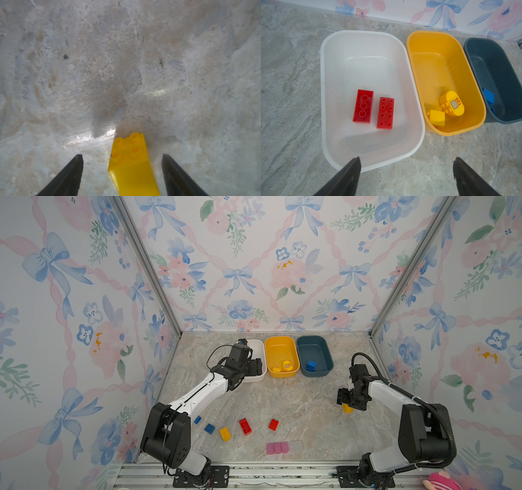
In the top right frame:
What would a ruler say the white tub at x=362, y=44 is, lengthwise? Measure in m. Tell me briefly.
Answer:
Around 0.246 m, longest side.
Tell me the width of the white tub at x=362, y=44 in the real world. Measure in m. Tell me briefly.
Answer:
roughly 0.165 m
Q: distance between the white tub at x=362, y=44 and the dark teal tub at x=490, y=55? Measure in m. Tell me briefly.
Answer:
~0.411 m
